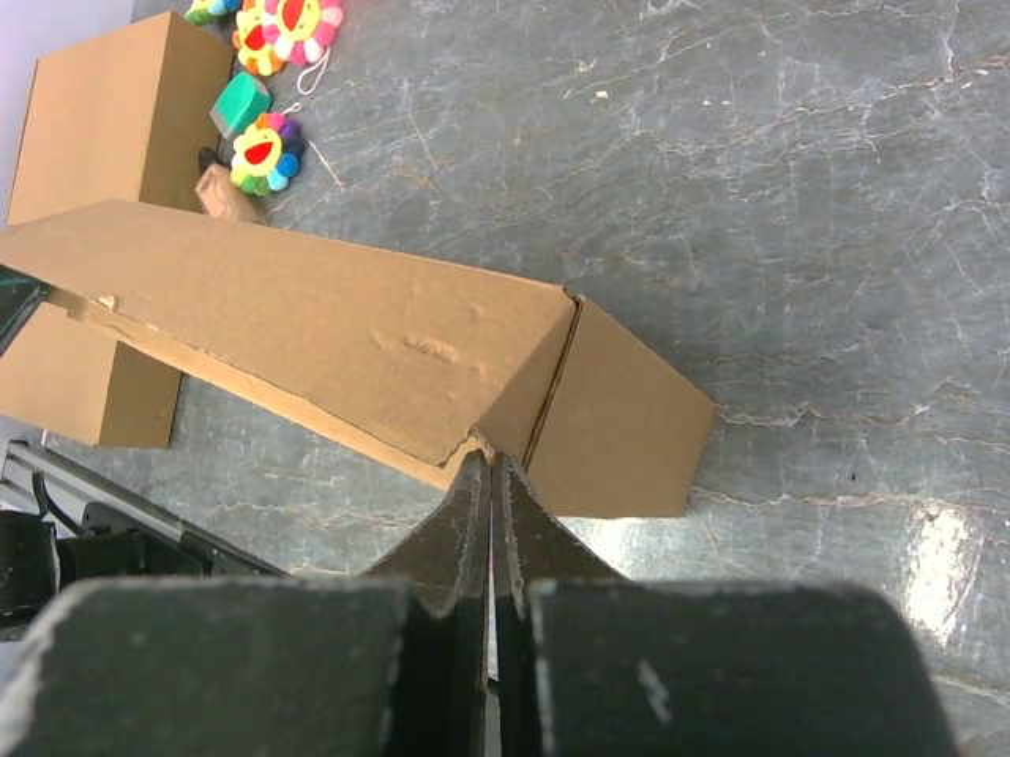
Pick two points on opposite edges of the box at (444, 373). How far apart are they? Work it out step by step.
Physical size ≈ 28.8 cm
Opposite edges: (43, 280), (706, 434)
Size in the image = √((706 - 43)² + (434 - 280)²) = 681 px
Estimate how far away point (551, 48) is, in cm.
38.7
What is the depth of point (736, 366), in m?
0.309
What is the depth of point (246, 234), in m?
0.229
